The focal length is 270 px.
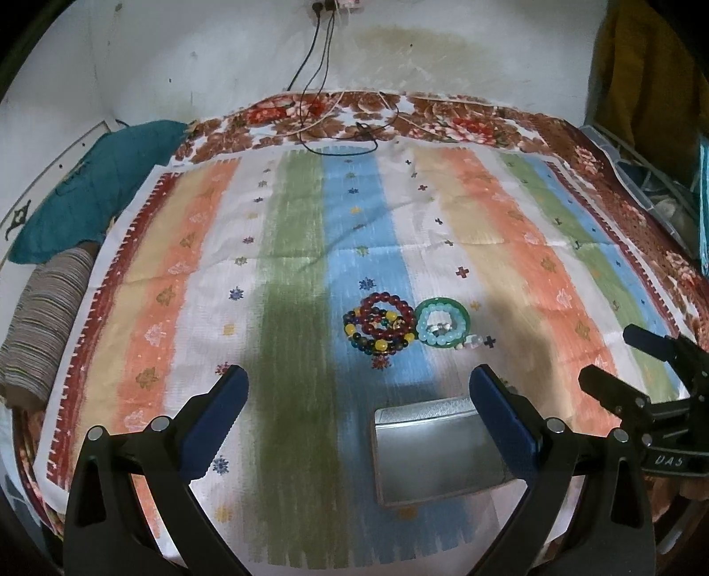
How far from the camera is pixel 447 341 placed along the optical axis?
30.8 centimetres

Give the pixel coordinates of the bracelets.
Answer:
[383, 324]

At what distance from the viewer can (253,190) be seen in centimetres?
51.4

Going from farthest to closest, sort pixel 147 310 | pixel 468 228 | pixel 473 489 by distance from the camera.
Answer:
pixel 468 228
pixel 147 310
pixel 473 489

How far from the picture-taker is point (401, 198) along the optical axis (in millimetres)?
493

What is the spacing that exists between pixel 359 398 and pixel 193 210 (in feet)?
1.638

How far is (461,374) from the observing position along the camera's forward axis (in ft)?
0.968

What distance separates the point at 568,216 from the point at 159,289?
0.876 m

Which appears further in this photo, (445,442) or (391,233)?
(391,233)

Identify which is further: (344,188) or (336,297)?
(344,188)

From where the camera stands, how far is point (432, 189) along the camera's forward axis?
51.3cm

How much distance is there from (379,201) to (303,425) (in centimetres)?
39.7

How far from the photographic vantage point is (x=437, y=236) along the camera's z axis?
1.404 feet

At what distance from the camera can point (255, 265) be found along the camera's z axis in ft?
1.278

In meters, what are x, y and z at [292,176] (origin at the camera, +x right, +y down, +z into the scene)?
(-0.146, -0.252, 0.543)

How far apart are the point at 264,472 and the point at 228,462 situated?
42 millimetres

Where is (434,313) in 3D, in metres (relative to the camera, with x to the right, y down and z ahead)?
(0.096, 0.026, 0.340)

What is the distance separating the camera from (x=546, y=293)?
1.202ft
